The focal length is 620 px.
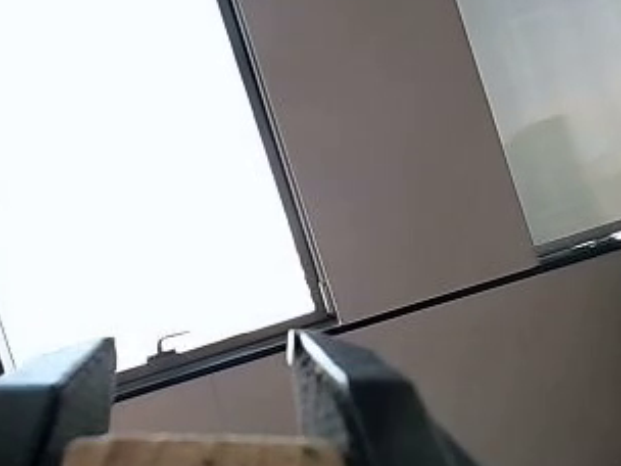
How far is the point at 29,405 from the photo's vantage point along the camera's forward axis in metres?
0.066

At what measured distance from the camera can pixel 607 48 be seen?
1.563m

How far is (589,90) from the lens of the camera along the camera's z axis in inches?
61.26

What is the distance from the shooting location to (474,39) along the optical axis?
155.8 centimetres

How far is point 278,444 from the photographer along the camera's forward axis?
71 millimetres

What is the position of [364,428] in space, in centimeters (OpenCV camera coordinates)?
(0.6, 2.1, 6.7)

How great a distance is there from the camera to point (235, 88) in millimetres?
1536

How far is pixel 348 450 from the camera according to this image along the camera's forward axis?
0.228 feet

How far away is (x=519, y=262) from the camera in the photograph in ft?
4.689

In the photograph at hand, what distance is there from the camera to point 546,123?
155.0 centimetres
